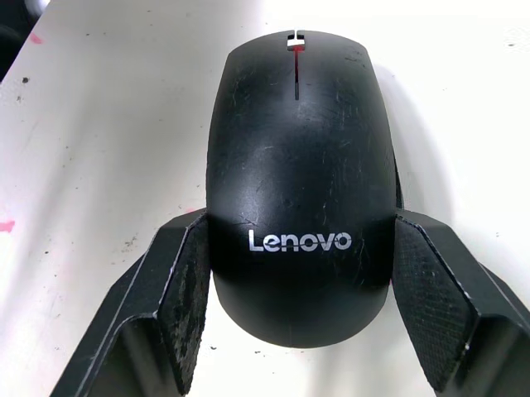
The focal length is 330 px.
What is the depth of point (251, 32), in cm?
17.1
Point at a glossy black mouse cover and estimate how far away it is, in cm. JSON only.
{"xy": [301, 175], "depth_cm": 8.5}
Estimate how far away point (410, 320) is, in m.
0.08
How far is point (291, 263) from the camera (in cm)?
8.2
